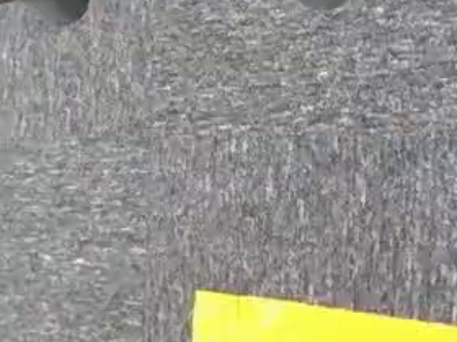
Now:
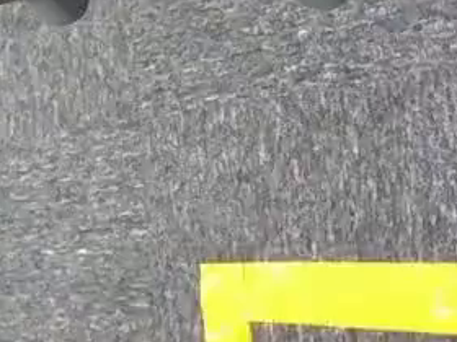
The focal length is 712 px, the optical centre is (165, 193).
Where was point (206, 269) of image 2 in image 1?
[201, 296]
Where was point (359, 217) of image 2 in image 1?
[359, 266]
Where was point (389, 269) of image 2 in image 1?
[382, 322]
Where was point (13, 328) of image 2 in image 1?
[3, 327]
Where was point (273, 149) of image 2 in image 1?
[281, 186]
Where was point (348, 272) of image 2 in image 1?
[341, 319]
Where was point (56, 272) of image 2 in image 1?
[52, 278]
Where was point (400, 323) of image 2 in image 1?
out of view
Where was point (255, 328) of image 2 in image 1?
out of view
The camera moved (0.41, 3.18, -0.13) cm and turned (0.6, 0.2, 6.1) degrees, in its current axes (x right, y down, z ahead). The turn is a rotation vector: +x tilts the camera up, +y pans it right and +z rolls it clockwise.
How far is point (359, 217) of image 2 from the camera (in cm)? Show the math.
In image 1: (359, 266)
Lens distortion: small
With the camera's turn undone = (359, 266) rotated by (-0.6, -0.2, -6.1) degrees = (364, 253)
Shift in y = 253 − 217 = 36 px
Pixels from centre = 253 − 193 = 60 px
Depth = (focal length × move down − pixels from centre × move ahead) / shift = (712 × 3.18 − 60 × (-0.13)) / 36 = (2264.16 − (-7.8)) / 36 = 2271.96 / 36 = 63.1 cm
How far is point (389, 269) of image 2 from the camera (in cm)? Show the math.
In image 1: (382, 322)
Lens distortion: small
With the camera's turn undone = (382, 322) rotated by (-0.6, -0.2, -6.1) degrees = (393, 306)
Shift in y = 306 − 269 = 37 px
Pixels from centre = 306 − 193 = 113 px
Depth = (focal length × move down − pixels from centre × move ahead) / shift = (712 × 3.18 − 113 × (-0.13)) / 37 = (2264.16 − (-14.69)) / 37 = 2278.85 / 37 = 61.6 cm
